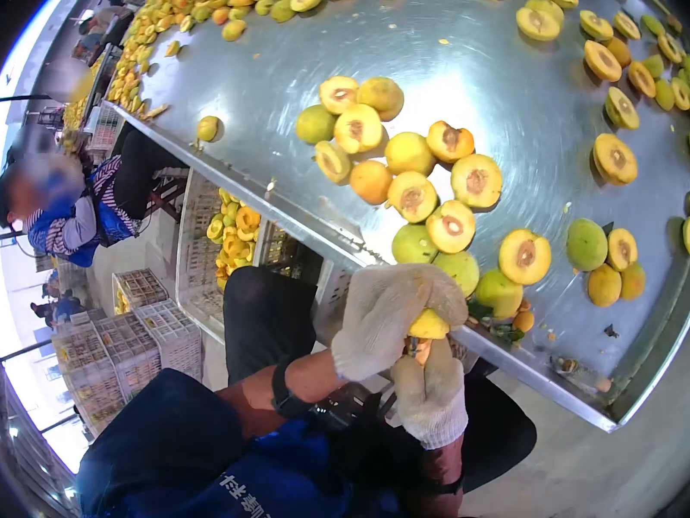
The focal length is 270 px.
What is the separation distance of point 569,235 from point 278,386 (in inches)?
15.88

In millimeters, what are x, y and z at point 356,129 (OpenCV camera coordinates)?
(13, -169, 315)

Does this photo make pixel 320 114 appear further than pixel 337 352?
Yes

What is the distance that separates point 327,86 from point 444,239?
10.15 inches

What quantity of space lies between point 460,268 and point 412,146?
0.512 feet

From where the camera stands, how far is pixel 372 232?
1.202 feet

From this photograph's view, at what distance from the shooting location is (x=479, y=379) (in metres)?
0.535

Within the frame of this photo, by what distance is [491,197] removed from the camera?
269 millimetres

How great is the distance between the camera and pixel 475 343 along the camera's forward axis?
10.52 inches

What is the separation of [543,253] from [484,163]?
12.5 cm

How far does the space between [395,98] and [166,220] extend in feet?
4.745

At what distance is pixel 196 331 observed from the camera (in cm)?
120.5

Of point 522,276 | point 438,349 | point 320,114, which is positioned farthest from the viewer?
point 320,114

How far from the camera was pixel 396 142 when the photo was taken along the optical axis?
29.8cm

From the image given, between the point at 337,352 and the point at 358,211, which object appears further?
the point at 358,211

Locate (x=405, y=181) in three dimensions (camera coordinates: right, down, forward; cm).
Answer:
(7.1, -9.2, 30.2)

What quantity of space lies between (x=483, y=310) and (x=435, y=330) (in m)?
0.122

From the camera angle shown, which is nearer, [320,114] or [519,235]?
[519,235]

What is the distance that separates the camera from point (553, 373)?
0.851 ft

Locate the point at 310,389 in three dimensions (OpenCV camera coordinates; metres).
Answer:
(-0.038, 0.138, 0.258)

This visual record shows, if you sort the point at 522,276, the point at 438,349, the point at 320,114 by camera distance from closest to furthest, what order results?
the point at 438,349, the point at 522,276, the point at 320,114

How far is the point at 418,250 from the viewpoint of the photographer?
1.003ft

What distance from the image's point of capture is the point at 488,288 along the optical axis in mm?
281
